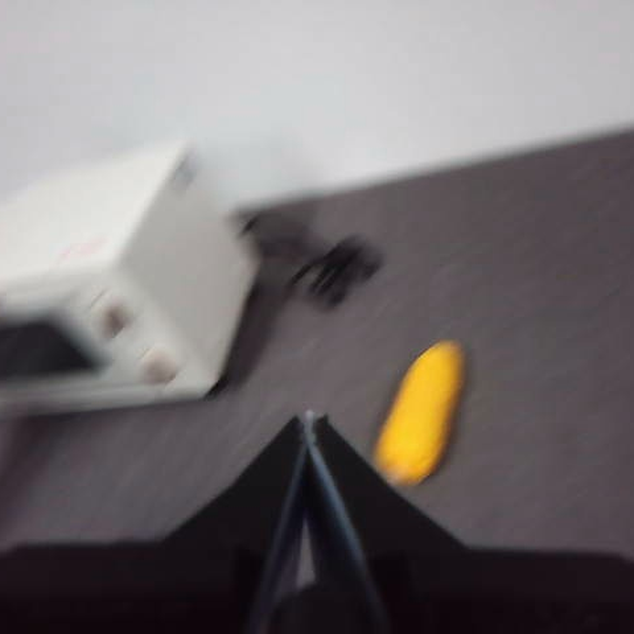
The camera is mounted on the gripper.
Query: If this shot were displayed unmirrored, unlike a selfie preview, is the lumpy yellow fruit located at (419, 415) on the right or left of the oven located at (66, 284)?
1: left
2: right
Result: 2
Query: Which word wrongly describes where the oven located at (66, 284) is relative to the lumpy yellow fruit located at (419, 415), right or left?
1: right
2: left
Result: 1
